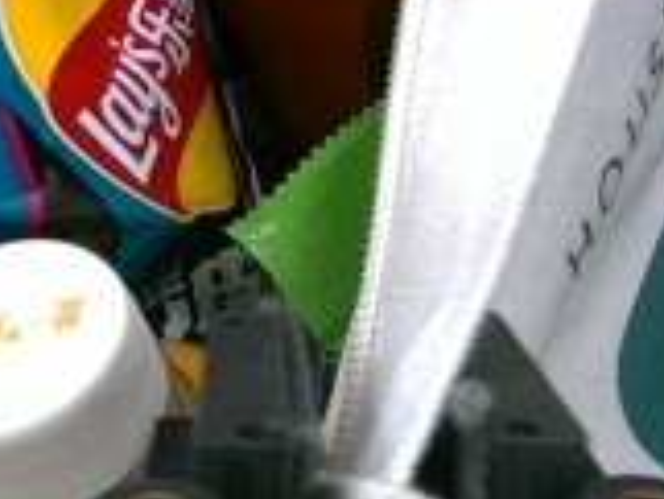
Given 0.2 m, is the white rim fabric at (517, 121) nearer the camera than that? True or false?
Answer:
true
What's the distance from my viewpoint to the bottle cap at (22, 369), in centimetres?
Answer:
approximately 9.5 cm
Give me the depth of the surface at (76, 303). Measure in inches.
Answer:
approximately 3.9 in
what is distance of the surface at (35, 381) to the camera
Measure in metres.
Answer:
approximately 0.093 m
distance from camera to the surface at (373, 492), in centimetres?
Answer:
approximately 7.9 cm
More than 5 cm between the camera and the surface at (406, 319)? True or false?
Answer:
true
